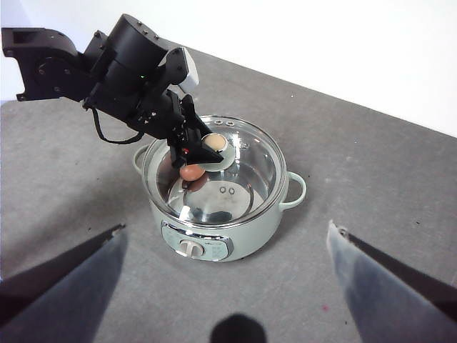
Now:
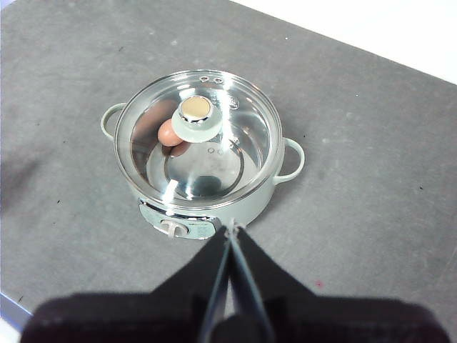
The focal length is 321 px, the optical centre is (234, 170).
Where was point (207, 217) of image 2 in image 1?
[221, 237]
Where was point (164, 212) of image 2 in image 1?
[184, 232]
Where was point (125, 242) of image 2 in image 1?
[146, 265]
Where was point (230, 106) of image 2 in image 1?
[241, 147]
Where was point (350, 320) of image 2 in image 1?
on the gripper
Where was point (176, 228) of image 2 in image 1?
[194, 247]
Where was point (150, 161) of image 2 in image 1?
[171, 193]
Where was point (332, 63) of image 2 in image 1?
[332, 115]
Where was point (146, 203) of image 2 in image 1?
[168, 224]
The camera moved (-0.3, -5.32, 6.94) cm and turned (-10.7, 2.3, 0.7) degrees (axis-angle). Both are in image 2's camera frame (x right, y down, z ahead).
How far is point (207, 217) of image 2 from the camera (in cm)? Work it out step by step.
In image 1: (221, 237)
Lens distortion: small
Without the rotation = (221, 237) rotated by (10.7, -2.3, -0.7) degrees = (209, 176)
Shift in y = 176 − 217 = -41 px
Pixels from centre = 176 − 170 = 6 px
Depth = (focal length × move down − pixels from centre × move ahead) ÷ shift = (321 × (-5.32) − 6 × 6.94) ÷ (-41) = (-1707.72 − 41.64) ÷ (-41) = -1749.36 ÷ (-41) = 42.7 cm
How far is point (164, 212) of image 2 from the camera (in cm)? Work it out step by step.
In image 1: (184, 232)
Lens distortion: small
Without the rotation = (184, 232) rotated by (10.7, -2.3, -0.7) degrees = (172, 172)
Shift in y = 172 − 212 = -40 px
Pixels from centre = 172 − 170 = 2 px
Depth = (focal length × move down − pixels from centre × move ahead) ÷ shift = (321 × (-5.32) − 2 × 6.94) ÷ (-40) = (-1707.72 − 13.88) ÷ (-40) = -1721.6 ÷ (-40) = 43.0 cm
